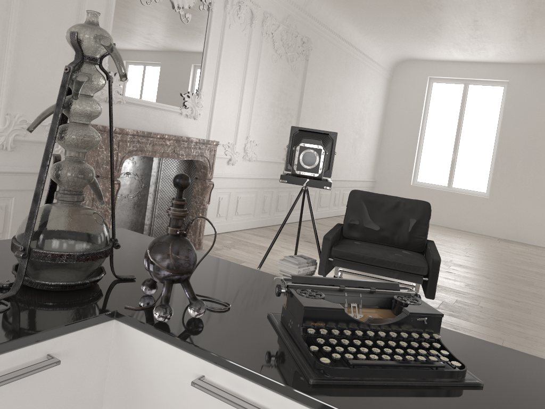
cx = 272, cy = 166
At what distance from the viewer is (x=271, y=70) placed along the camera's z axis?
6904 millimetres

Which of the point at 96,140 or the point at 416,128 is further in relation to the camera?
the point at 416,128

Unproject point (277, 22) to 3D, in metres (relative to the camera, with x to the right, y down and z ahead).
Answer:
(0.07, -2.07, 6.77)

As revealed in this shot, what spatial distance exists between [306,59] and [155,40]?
11.1 feet

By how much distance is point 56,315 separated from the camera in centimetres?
95

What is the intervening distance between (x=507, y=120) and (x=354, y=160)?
347 centimetres

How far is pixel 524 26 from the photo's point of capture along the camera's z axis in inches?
304

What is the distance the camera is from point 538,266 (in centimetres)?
745

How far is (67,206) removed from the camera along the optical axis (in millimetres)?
1104

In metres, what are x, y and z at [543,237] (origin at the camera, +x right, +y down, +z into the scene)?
(5.71, 1.48, 9.93)

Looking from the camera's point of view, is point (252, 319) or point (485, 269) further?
point (485, 269)

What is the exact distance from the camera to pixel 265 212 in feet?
24.0

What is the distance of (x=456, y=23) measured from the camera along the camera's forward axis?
26.6 ft

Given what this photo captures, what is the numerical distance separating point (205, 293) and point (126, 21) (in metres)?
3.95

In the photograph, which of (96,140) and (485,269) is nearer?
(96,140)

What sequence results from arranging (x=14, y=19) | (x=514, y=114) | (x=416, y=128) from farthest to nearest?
(x=416, y=128), (x=514, y=114), (x=14, y=19)

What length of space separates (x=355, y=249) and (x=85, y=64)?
10.7 feet

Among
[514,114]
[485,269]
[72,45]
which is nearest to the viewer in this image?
[72,45]

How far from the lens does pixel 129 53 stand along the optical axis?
4628mm

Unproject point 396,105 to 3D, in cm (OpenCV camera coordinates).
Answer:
(306, -152, 1159)

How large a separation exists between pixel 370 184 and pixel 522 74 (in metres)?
4.11

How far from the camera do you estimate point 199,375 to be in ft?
2.95

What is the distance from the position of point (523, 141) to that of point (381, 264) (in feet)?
25.9
